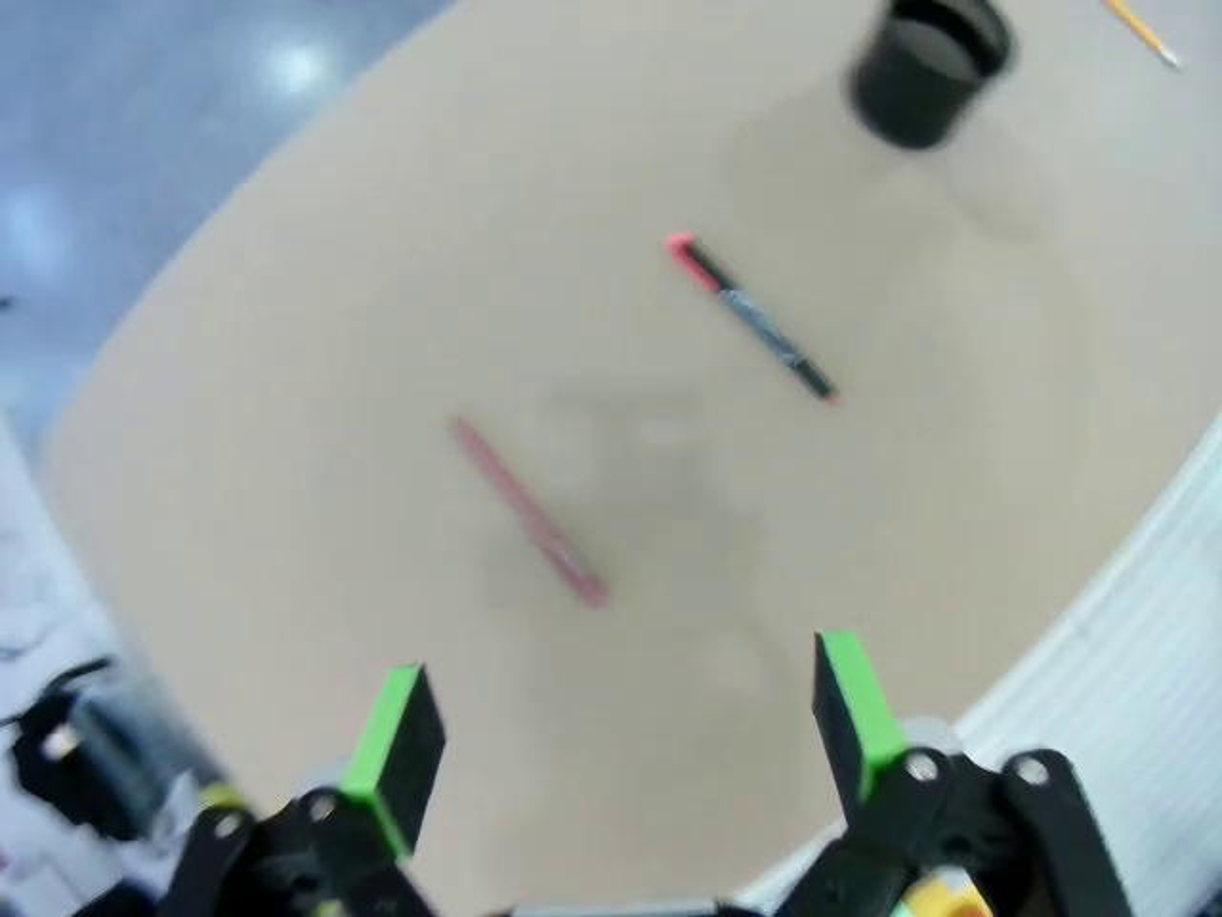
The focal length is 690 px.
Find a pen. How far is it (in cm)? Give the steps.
Pixel: (690, 253)
Opposite edges: (674, 235), (831, 402)
Apparent size = √((831 − 674)² + (402 − 235)²) = 229 px
Actual size ≈ 13.9 cm
Depth = focal length × actual size / apparent size = 690 × 13.9 / 229 = 41.9 cm
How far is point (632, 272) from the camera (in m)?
0.414
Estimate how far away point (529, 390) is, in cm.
41.8
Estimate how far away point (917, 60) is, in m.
0.309
